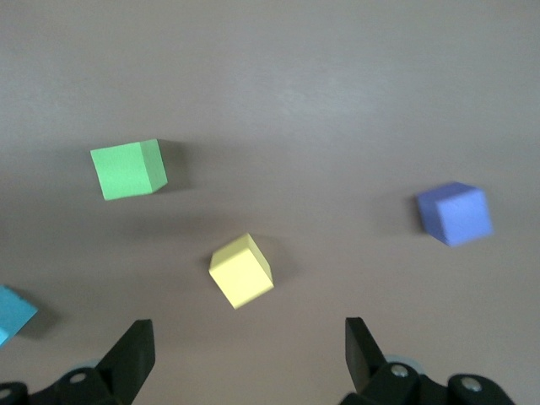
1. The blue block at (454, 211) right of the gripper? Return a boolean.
true
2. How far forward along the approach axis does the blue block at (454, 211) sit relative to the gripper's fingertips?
About 0.248 meters.
